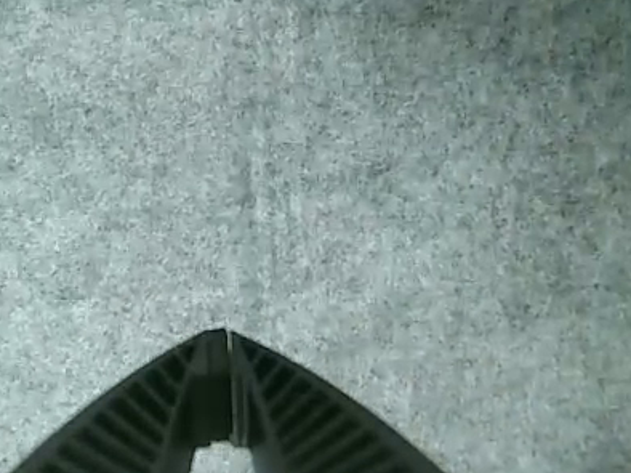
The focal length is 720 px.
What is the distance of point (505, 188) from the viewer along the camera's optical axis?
23.0 cm

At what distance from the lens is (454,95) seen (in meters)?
0.224

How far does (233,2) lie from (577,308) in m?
0.145

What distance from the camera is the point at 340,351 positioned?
9.54 inches

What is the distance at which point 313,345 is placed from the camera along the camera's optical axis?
9.54 inches

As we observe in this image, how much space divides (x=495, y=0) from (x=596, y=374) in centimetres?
12.3

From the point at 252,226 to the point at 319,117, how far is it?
4.1 cm

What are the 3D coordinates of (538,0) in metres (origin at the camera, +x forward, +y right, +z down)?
(0.217, 0.065, -0.069)

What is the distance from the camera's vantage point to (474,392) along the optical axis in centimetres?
24.4

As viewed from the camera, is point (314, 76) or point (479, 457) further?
point (479, 457)

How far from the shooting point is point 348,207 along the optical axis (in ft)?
0.762

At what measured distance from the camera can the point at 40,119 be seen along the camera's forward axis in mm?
229

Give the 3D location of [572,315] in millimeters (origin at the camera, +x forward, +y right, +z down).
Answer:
(238, 82, 25)

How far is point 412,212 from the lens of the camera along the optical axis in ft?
0.762

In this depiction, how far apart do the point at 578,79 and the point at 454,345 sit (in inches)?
3.59

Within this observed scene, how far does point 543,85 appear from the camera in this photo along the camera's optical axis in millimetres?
223

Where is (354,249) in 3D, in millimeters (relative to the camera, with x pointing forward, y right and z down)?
(235, 13, 4)

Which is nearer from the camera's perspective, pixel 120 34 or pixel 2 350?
pixel 120 34

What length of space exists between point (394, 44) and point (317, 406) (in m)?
0.145

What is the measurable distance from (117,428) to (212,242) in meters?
0.139
